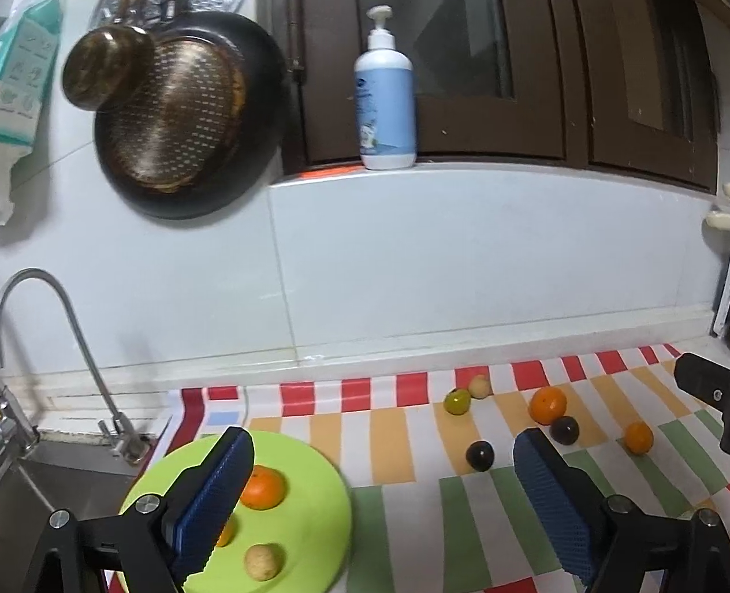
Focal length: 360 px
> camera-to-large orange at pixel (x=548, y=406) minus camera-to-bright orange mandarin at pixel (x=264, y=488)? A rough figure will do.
The large orange at pixel (x=548, y=406) sits deeper in the scene than the bright orange mandarin at pixel (x=264, y=488), by 0.06 m.
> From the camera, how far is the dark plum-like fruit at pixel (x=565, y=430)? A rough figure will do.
In camera coordinates, the dark plum-like fruit at pixel (x=565, y=430) has a depth of 0.29 m.
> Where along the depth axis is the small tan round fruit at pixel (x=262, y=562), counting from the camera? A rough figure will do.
The small tan round fruit at pixel (x=262, y=562) is at a depth of 0.19 m.
